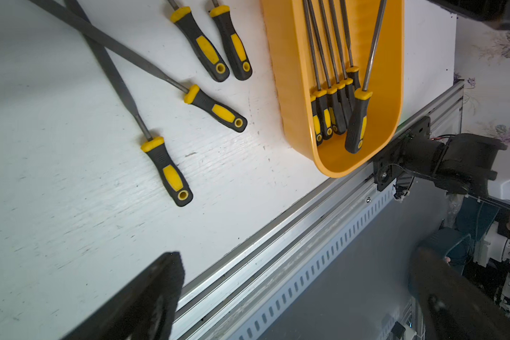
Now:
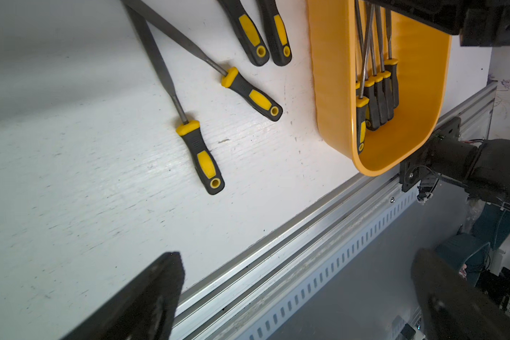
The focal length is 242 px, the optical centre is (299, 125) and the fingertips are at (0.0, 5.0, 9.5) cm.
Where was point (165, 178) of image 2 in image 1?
[133, 194]
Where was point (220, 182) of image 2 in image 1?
[187, 194]
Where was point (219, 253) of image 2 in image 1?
[194, 264]
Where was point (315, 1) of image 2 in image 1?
[270, 20]
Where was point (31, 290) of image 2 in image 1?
out of view
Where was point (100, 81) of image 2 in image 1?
[63, 105]
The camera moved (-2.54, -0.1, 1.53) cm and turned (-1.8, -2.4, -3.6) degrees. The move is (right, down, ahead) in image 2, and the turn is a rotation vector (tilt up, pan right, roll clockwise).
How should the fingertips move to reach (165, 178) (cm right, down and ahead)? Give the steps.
Same point in image 1: (133, 194)
Lens distortion: small
Without the rotation = (133, 194) rotated by (1.8, 2.4, 3.6) degrees = (145, 174)
Disparity in x = 145 - 165 = -20 px
Pixels from centre = 145 - 299 = -154 px
Depth = (focal length × move right - pixels from centre × move ahead) / disparity = (242 × (-2.54) - (-154) × 1.53) / (-20) = (-614.68 - (-235.62)) / (-20) = -379.06 / (-20) = 19.0 cm
Right of the camera ≈ -10.5 cm
Down from the camera ≈ 3.9 cm
From the fingertips = (right, down, depth) - fingertips = (-10.5, 3.9, 19.0) - (0.0, 5.0, 9.5) = (-10.5, -1.1, 9.5) cm
Would the fingertips close on that exact spot? no
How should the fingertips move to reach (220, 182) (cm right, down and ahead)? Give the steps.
Same point in image 1: (187, 194)
Lens distortion: small
Without the rotation = (187, 194) rotated by (1.8, 2.4, 3.6) degrees = (196, 178)
Disparity in x = 196 - 220 = -24 px
Pixels from centre = 196 - 299 = -103 px
Depth = (focal length × move right - pixels from centre × move ahead) / disparity = (242 × (-2.54) - (-103) × 1.53) / (-24) = (-614.68 - (-157.59)) / (-24) = -457.09 / (-24) = 19.0 cm
Right of the camera ≈ -6.2 cm
Down from the camera ≈ 4.2 cm
From the fingertips = (right, down, depth) - fingertips = (-6.2, 4.2, 19.0) - (0.0, 5.0, 9.5) = (-6.2, -0.8, 9.5) cm
Would the fingertips close on that exact spot? no
